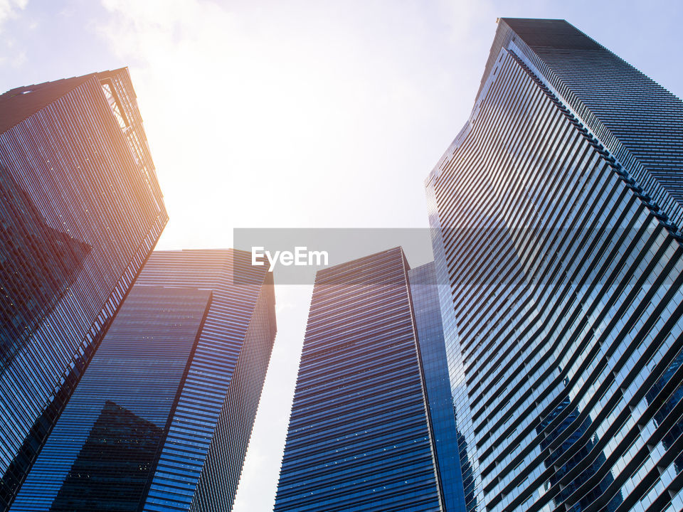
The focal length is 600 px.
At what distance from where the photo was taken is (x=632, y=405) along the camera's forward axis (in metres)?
62.1

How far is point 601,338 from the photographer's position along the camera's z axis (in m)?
71.3

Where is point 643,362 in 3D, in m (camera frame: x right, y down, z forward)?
(32.44, 11.36, 62.05)

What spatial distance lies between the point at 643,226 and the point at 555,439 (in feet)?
97.2

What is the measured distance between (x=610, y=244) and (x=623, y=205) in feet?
17.3

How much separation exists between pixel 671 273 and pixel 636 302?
6150 mm

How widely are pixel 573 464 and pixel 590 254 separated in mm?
27129

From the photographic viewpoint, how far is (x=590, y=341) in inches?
2958

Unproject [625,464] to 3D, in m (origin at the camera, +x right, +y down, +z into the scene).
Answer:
(29.89, 21.89, 60.99)

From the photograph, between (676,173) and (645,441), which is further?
(676,173)

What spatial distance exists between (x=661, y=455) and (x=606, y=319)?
19.8 meters

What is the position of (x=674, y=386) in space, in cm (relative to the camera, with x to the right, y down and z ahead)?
(3266, 1273, 5650)

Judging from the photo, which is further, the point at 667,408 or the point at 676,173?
the point at 676,173

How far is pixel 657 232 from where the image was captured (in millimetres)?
64713

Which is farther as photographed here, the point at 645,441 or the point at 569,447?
the point at 569,447

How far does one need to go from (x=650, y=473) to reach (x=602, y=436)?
1043 cm

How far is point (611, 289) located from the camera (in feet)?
235

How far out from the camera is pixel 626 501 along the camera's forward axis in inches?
2338

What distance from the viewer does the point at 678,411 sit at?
180ft

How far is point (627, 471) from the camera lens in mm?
60515

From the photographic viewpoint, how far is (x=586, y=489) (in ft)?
220
